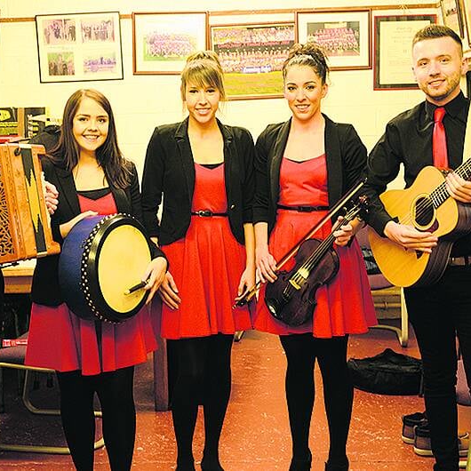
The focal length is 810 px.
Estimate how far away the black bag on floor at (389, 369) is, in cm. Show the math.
Edge pixels: (348, 370), (422, 373)
Real size across the view: about 38.9 cm
Size in the image = sqrt((422 - 348)^2 + (373 - 370)^2) = 74 px
Depth = focal length * real size / size in the image = 810 * 38.9 / 74 = 425.8 cm
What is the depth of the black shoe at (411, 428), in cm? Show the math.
Edge pixels: (412, 413), (412, 444)
Real size across the view: about 13.9 cm
Size in the image = 444 - 413 = 31 px
Depth = focal length * real size / size in the image = 810 * 13.9 / 31 = 363.2 cm
